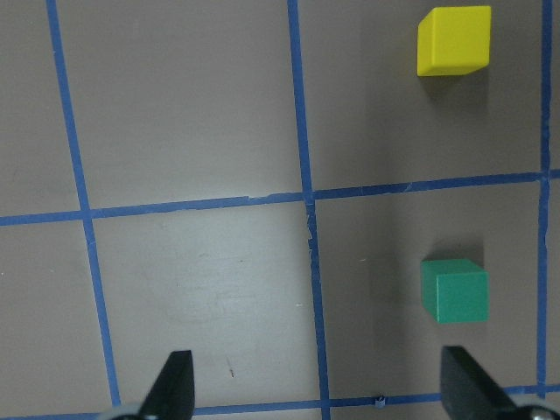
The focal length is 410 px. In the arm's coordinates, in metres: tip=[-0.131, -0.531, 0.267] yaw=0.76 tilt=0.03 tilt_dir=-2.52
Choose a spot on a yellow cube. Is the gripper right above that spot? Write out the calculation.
Yellow cube: pixel (453, 34)
Where the gripper would land: (303, 237)
Offset right in the image: about 0.132 m
Offset up in the image: about 0.185 m
Image right, in the arm's axes = (cos(yaw), sin(yaw)) = (cos(0.76), sin(0.76)) = (0.725, 0.689)
Image up, in the arm's axes = (-sin(yaw), cos(yaw)) = (-0.689, 0.725)
Move = offset right * image right + offset up * image up = 0.132 * (0.725, 0.689) + 0.185 * (-0.689, 0.725) = (-0.032, 0.225) m
New position = tip + move = (-0.131, -0.531) + (-0.032, 0.225) = (-0.163, -0.306) m
Distance to move = sqrt((-0.032)^2 + 0.225^2) = 0.227 m
Lined up (within 0.02 m)? 0.227 >= 0.02, so no
